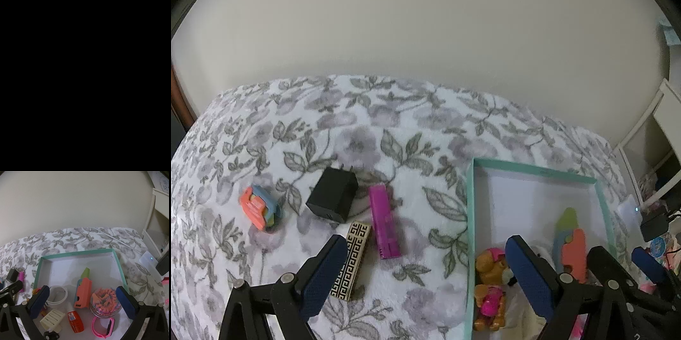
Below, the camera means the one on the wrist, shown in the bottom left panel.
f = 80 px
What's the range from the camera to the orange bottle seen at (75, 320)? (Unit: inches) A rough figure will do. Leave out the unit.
5

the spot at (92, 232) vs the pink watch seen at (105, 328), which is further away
spot at (92, 232)

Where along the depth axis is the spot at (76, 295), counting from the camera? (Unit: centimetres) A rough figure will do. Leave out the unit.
16

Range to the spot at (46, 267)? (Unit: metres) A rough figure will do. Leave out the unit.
0.23

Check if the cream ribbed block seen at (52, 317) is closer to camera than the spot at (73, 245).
Yes.

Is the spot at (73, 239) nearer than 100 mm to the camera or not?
No.

